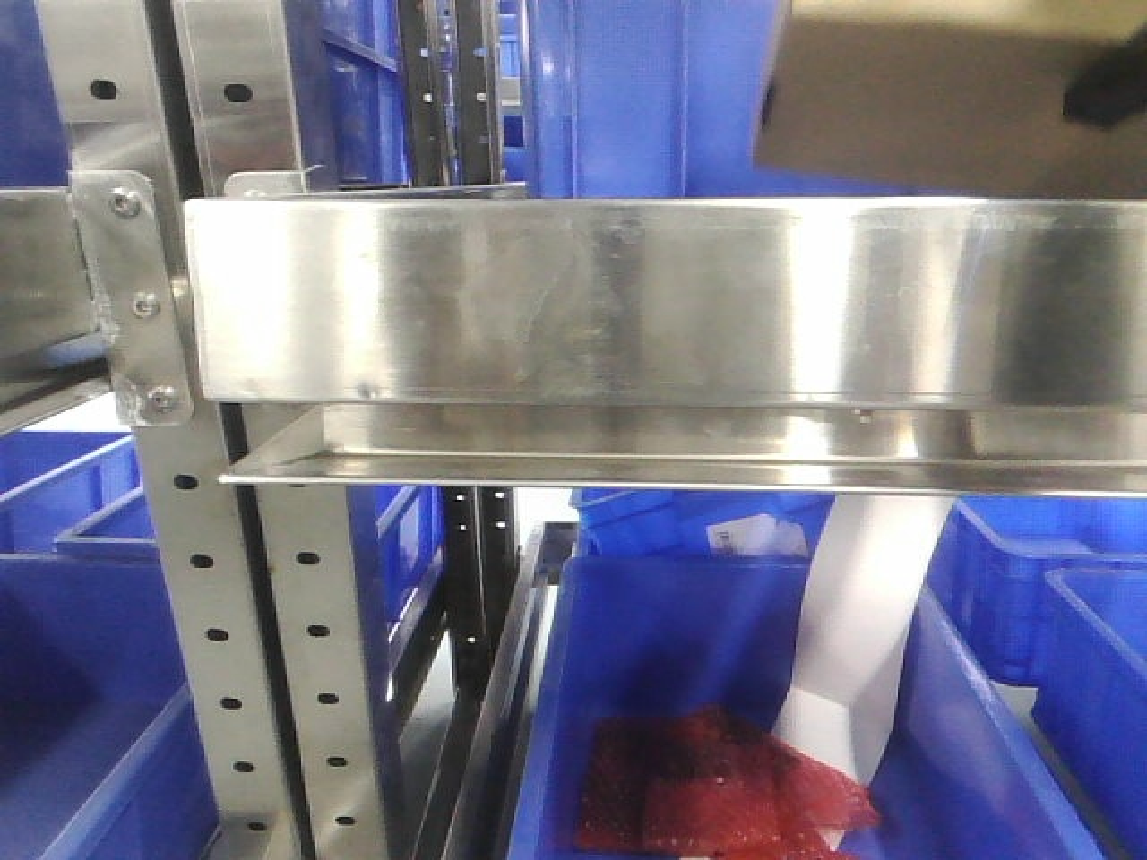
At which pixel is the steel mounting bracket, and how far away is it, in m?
(124, 246), 0.420 m
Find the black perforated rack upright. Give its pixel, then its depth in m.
(450, 52), 1.013 m
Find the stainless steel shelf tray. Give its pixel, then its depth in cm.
(848, 344), 29.3 cm
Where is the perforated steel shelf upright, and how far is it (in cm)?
(266, 620), 50.4 cm
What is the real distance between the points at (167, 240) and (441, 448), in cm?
19.0
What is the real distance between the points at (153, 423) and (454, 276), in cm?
24.7
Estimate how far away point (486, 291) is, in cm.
29.7
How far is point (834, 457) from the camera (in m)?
0.332
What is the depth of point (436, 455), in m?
0.343
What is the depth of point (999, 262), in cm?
28.4
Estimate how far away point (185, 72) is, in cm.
40.3
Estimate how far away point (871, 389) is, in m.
0.297
